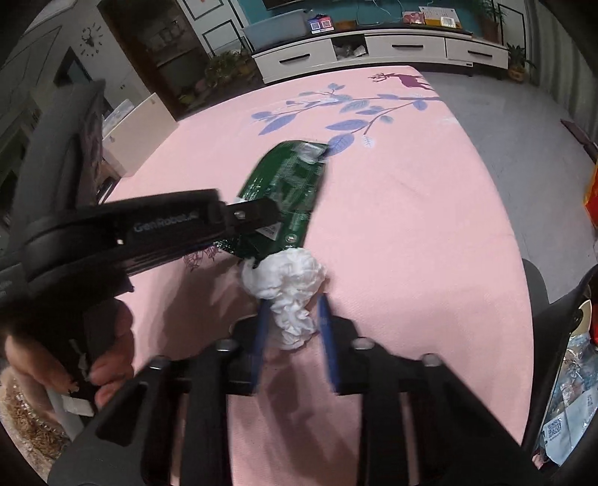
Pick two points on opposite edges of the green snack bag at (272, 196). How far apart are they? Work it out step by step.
Physical size ≈ 5.4 cm
Edges: (245, 184), (310, 213)
Size in the image = √((310 − 245)² + (213 − 184)²) = 71 px
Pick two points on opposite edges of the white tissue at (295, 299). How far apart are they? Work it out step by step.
Physical size ≈ 4.8 cm
Edges: (272, 254), (313, 333)
Size in the image = √((313 − 272)² + (333 − 254)²) = 89 px
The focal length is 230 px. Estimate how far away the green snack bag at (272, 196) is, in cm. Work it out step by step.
Depth = focal length × physical size / size in the image = 230 × 5.4 / 71 = 17.5 cm
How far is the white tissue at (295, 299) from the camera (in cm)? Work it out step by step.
Depth = focal length × physical size / size in the image = 230 × 4.8 / 89 = 12.4 cm
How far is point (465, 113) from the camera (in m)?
0.797
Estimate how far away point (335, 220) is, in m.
0.164
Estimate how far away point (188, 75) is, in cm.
240.1
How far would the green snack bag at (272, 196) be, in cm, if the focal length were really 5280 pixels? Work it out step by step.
Depth = focal length × physical size / size in the image = 5280 × 5.4 / 71 = 401.6 cm
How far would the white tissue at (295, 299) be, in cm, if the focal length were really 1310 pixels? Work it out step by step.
Depth = focal length × physical size / size in the image = 1310 × 4.8 / 89 = 70.7 cm
